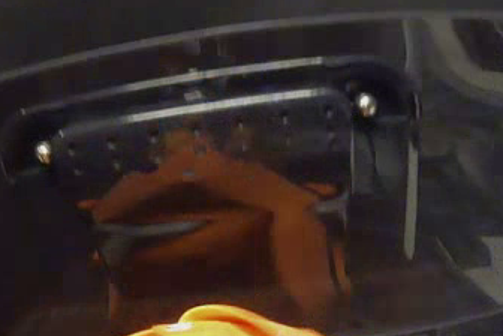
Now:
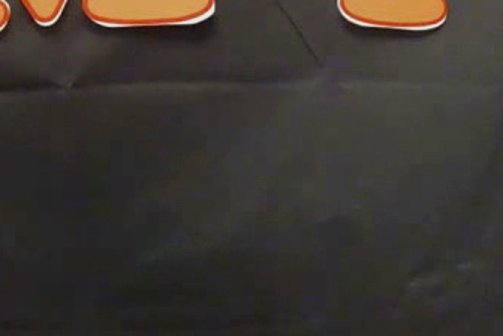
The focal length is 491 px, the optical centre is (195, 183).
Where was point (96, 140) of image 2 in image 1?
[138, 5]
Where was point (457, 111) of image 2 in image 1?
out of view
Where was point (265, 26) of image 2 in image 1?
out of view
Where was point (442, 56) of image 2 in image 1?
out of view
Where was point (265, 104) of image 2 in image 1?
out of view
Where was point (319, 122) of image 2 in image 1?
out of view
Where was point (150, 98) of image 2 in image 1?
out of view
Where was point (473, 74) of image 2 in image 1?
out of view
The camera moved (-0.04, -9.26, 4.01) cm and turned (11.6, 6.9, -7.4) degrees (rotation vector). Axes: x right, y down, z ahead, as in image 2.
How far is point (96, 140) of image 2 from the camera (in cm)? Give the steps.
In image 1: (138, 5)
Lens distortion: too large to triangulate
Estimated depth ~ 59.0 cm
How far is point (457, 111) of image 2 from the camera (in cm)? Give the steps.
In image 1: out of view, so can't triangulate
Estimated depth ~ 59.7 cm
